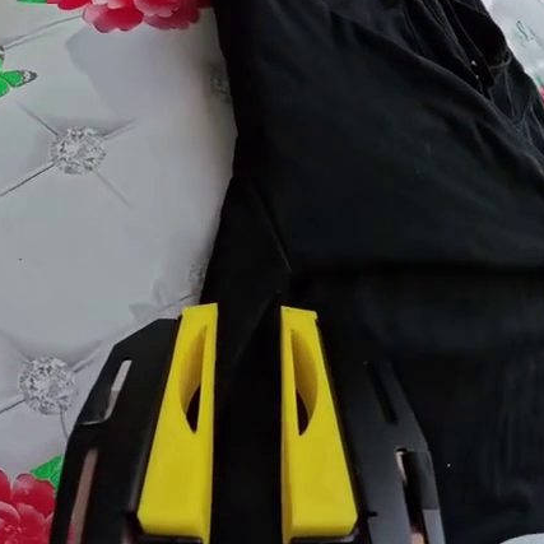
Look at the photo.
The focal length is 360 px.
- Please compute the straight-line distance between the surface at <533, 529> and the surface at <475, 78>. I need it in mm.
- Close to 469 mm.
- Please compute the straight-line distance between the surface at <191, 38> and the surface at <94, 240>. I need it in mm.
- Close to 158 mm.
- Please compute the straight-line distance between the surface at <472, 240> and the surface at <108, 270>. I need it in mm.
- Close to 244 mm.
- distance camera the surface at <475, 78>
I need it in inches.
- Close to 11.7 in.
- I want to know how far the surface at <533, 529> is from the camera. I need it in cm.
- It's 25.7 cm away.
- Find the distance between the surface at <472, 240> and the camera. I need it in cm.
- 24.2 cm from the camera.
